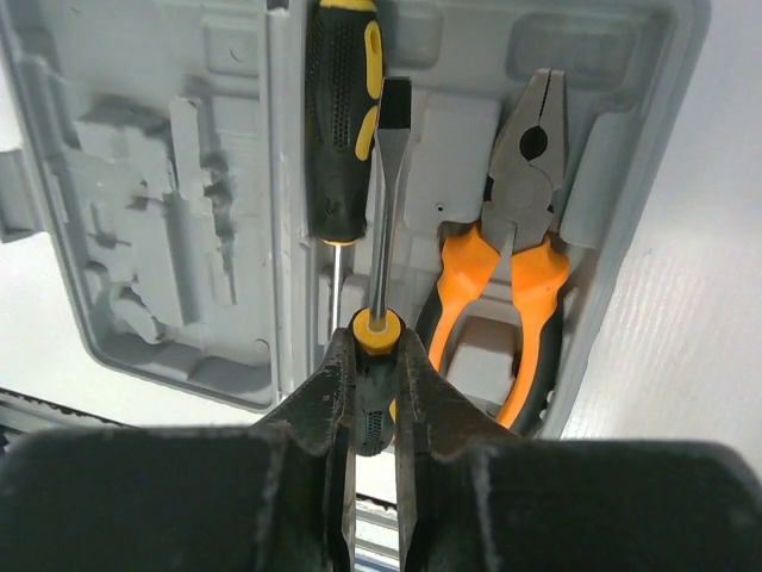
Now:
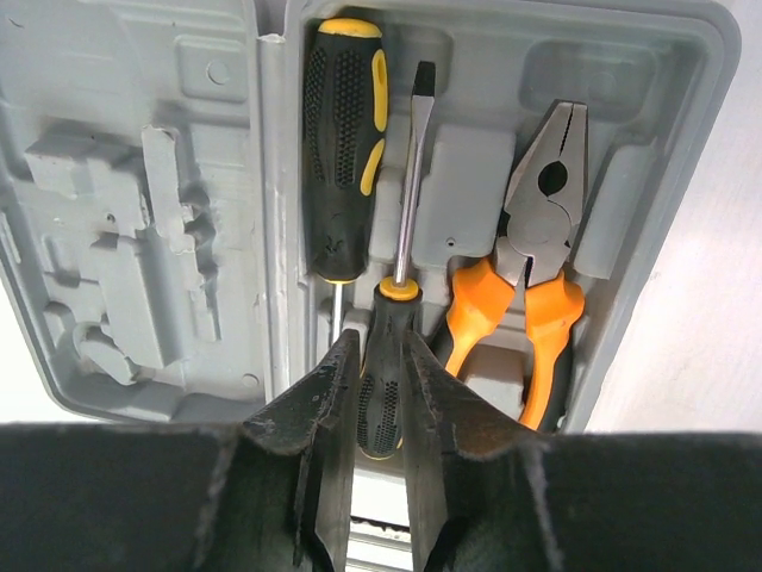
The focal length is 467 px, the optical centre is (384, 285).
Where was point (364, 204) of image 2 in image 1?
[360, 168]
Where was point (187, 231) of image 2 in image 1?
[206, 194]
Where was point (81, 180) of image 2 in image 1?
[119, 146]
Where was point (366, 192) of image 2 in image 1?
[362, 157]
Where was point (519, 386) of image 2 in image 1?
[509, 357]
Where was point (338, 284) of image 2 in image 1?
[337, 246]
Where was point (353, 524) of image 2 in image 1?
[358, 503]
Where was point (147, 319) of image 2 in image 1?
[170, 279]
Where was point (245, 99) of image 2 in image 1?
[258, 72]
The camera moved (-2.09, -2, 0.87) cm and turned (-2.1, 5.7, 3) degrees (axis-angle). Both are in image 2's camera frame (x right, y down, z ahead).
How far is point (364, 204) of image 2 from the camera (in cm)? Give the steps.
Match in image 1: (360, 168)
Lens distortion: small
With the camera's turn undone = (360, 168) rotated by (2.1, -5.7, -3) degrees = (306, 151)
Parallax in x = 306 - 364 = -58 px
Pixels from centre = 306 - 384 = -78 px
Depth = (focal length * move right - pixels from centre * move ahead) / parallax = (467 * (-2.09) - (-78) * 0.87) / (-58) = (-976.03 - (-67.86)) / (-58) = -908.17 / (-58) = 15.7 cm
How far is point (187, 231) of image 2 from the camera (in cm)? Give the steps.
Match in image 1: (206, 194)
Lens distortion: small
With the camera's turn undone = (206, 194) rotated by (2.1, -5.7, -3) degrees = (144, 183)
Parallax in y = 183 - 231 = -48 px
Pixels from centre = 183 - 285 = -102 px
Depth = (focal length * move down - pixels from centre * move ahead) / parallax = (467 * (-2) - (-102) * 0.87) / (-48) = (-934 - (-88.74)) / (-48) = -845.26 / (-48) = 17.6 cm
